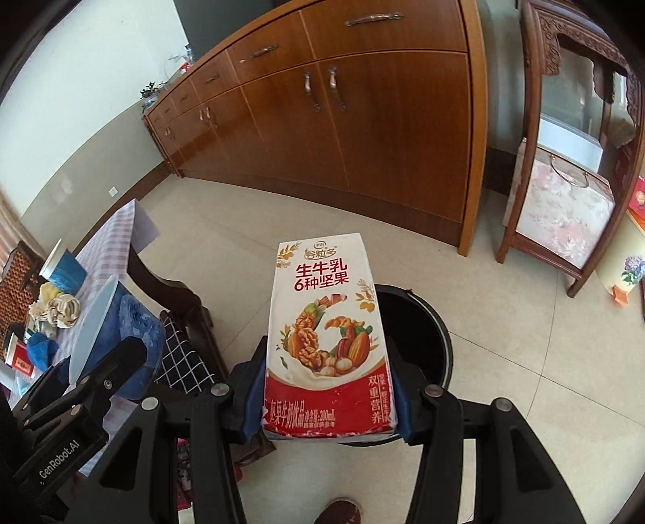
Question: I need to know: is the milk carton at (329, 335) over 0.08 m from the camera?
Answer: yep

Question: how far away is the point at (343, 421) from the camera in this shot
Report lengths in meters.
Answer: 0.075 m

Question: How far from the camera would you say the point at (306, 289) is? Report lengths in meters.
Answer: 0.118 m

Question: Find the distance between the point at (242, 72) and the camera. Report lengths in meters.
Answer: 0.604 m

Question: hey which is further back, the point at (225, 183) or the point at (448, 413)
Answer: the point at (225, 183)

